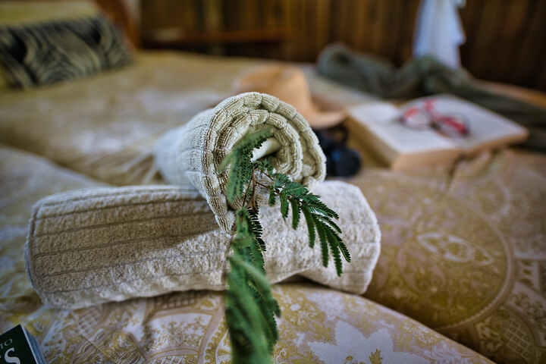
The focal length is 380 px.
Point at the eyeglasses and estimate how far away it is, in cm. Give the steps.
Location: (435, 120)
Edges: (402, 114), (469, 129)
Apparent size = √((469 - 402)² + (129 - 114)²) = 69 px
Actual size ≈ 11.9 cm
Distance from the camera = focal length · actual size / apparent size = 380 · 11.9 / 69 = 65.5 cm
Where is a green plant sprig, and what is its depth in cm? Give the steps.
Location: (252, 247)
Edges: (252, 361), (271, 133)
Apparent size = √((271 - 252)² + (361 - 133)²) = 229 px
Actual size ≈ 17.8 cm
Distance from the camera = focal length · actual size / apparent size = 380 · 17.8 / 229 = 29.5 cm
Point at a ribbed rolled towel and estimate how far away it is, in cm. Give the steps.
Location: (174, 243)
Edges: (25, 249), (377, 240)
Apparent size = √((377 - 25)² + (249 - 240)²) = 352 px
Actual size ≈ 33.6 cm
Distance from the camera = focal length · actual size / apparent size = 380 · 33.6 / 352 = 36.3 cm
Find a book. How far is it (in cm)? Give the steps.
Location: (431, 139)
Edges: (346, 127), (527, 131)
Apparent size = √((527 - 346)² + (131 - 127)²) = 181 px
Actual size ≈ 30.3 cm
Distance from the camera = focal length · actual size / apparent size = 380 · 30.3 / 181 = 63.6 cm
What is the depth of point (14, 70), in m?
0.804
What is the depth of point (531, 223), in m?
0.495
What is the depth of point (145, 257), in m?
0.356
